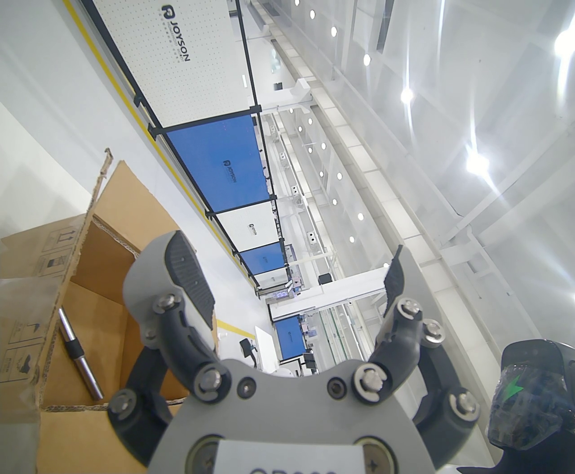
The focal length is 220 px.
Checking: how far is the spot at (483, 30) from my camera right now?

2.85 metres

camera to the spot at (478, 370) distance pls

4.09 metres

Which sits closer to the camera, the spot at (362, 6) or the spot at (294, 190), in this frame?

The spot at (362, 6)

